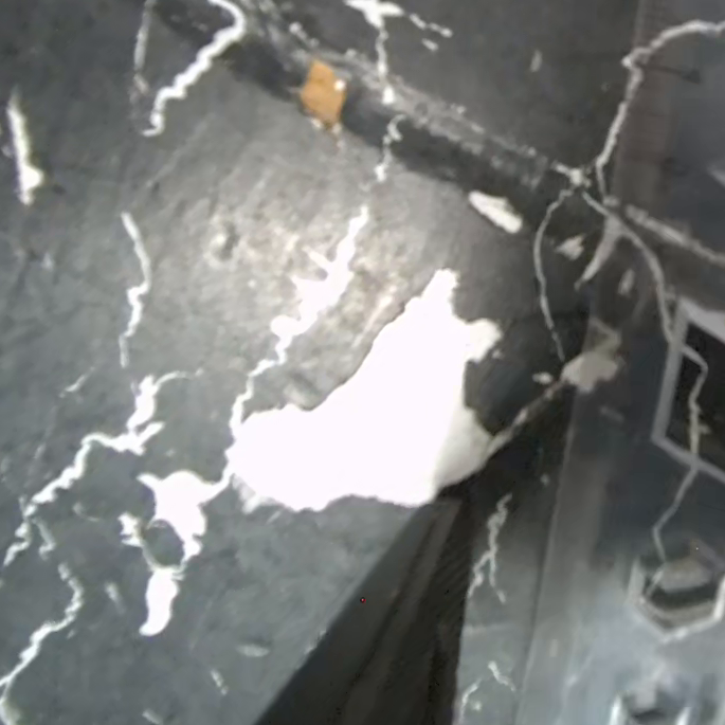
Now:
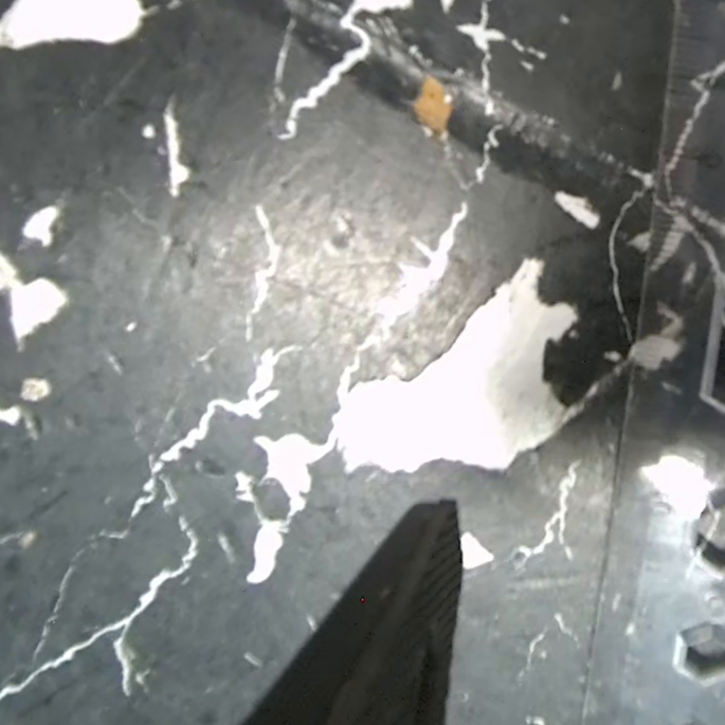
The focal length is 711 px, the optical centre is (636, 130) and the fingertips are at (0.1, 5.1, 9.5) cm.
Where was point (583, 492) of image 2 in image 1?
[514, 530]
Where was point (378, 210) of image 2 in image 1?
[264, 215]
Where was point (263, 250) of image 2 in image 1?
[133, 264]
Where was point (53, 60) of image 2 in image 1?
out of view
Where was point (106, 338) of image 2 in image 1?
out of view
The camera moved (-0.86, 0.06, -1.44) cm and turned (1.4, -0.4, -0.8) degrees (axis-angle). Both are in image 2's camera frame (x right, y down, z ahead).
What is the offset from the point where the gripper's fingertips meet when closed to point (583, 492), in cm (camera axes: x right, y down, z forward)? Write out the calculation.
Match in image 1: (514, 530)
Lens distortion: small
With the camera's turn undone = (514, 530) rotated by (-1.4, 0.4, 0.8) degrees = (512, 551)
Disparity in x = 512 - 583 = -71 px
Pixels from centre = 512 - 636 = -124 px
Depth = (focal length * move right - pixels from centre * move ahead) / disparity = (711 * (-0.86) - (-124) * (-1.44)) / (-71) = (-611.46 - 178.56) / (-71) = -790.02 / (-71) = 11.1 cm
Right of the camera: about -0.8 cm
Down from the camera: about 5.3 cm
From the fingertips = (right, down, depth) - fingertips = (-0.8, 5.3, 11.1) - (0.1, 5.1, 9.5) = (-0.9, 0.2, 1.6) cm
Between the fingers? maybe
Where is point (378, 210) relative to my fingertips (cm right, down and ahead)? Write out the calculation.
Match in image 1: (264, 215)
Lens distortion: small
With the camera's turn undone = (264, 215) rotated by (-1.4, 0.4, 0.8) degrees = (268, 227)
Disparity in x = 268 - 378 = -110 px
Pixels from centre = 268 - 636 = -368 px
Depth = (focal length * move right - pixels from centre * move ahead) / disparity = (711 * (-0.86) - (-368) * (-1.44)) / (-110) = (-611.46 - 529.92) / (-110) = -1141.38 / (-110) = 10.4 cm
Right of the camera = (x - centre x) * depth / focal length = (378 - 636) * 10.4 / 711 = -3.8 cm
Down from the camera = (y - centre y) * depth / focal length = (210 - 130) * 10.4 / 711 = 1.2 cm
From the fingertips = (right, down, depth) - fingertips = (-3.8, 1.2, 10.4) - (0.1, 5.1, 9.5) = (-3.9, -3.9, 0.9) cm
Between the fingers? no
